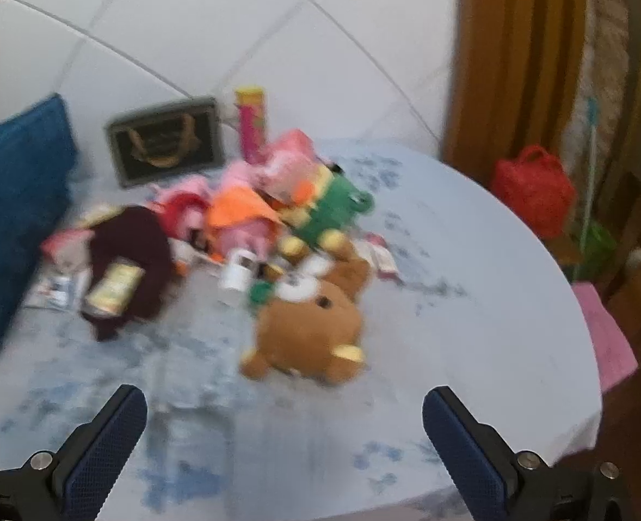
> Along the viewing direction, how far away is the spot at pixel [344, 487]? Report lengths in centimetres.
~28.2 centimetres
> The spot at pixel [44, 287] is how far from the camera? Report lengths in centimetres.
~45.0 centimetres
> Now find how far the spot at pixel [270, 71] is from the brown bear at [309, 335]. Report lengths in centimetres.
~77.0 centimetres
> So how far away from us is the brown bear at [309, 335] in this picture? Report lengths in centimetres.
~33.1 centimetres
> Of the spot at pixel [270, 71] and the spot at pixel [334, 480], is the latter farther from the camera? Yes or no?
no
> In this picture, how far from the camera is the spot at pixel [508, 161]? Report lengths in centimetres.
~87.4 centimetres
